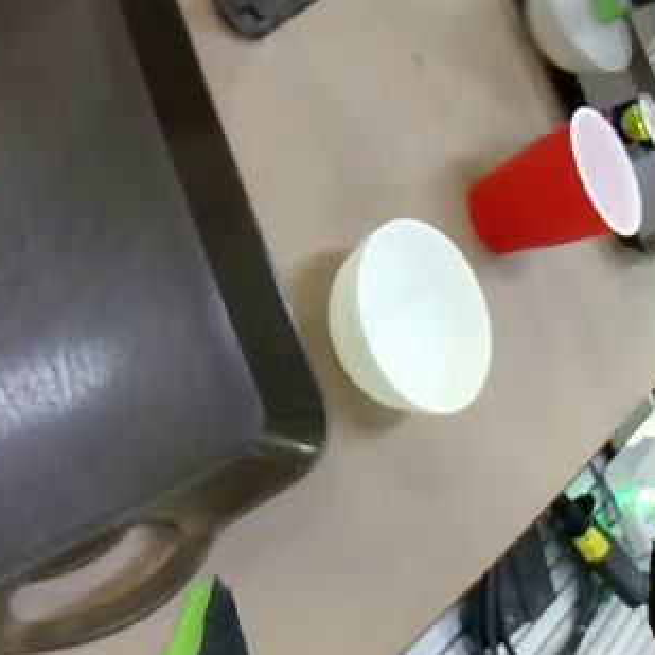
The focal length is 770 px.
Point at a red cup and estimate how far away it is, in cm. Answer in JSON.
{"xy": [564, 189], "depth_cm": 52.3}
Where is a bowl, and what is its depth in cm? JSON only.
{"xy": [408, 321], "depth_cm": 43.0}
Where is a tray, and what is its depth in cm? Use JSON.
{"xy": [18, 348], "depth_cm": 29.0}
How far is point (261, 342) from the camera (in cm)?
38.3
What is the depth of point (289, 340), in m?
0.38
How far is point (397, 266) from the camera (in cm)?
43.4
